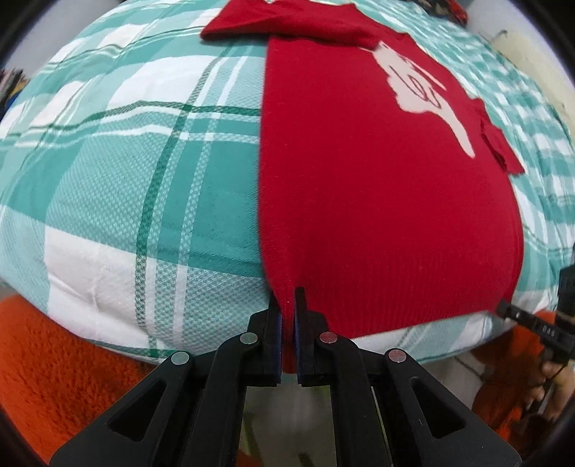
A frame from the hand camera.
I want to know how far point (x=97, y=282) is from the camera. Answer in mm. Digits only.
85

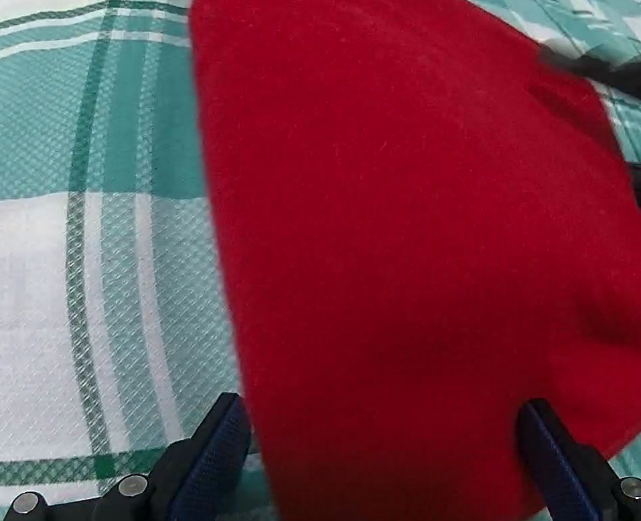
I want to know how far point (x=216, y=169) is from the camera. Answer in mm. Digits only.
105

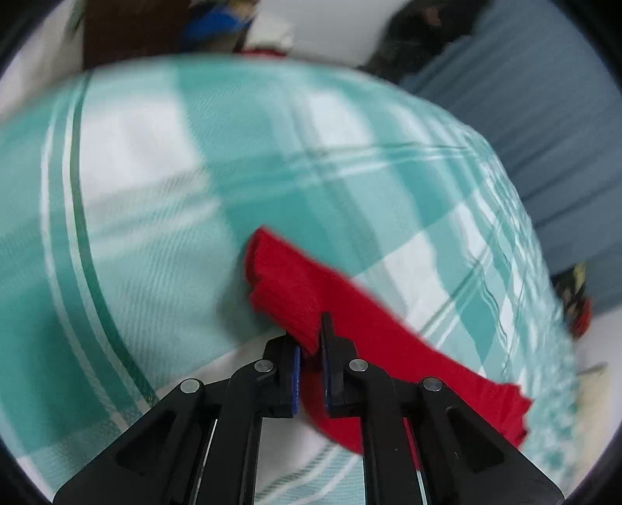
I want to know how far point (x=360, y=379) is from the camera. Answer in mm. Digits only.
70

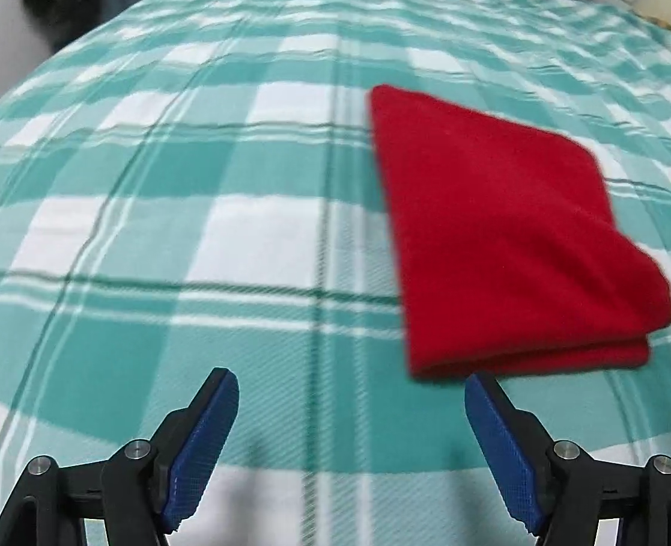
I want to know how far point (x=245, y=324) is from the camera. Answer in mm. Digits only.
182

